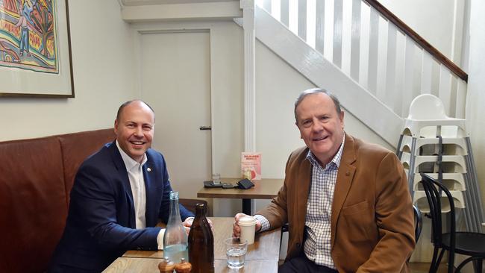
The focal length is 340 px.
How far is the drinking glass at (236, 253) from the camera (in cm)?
121.6
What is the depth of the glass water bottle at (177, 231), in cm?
121.7
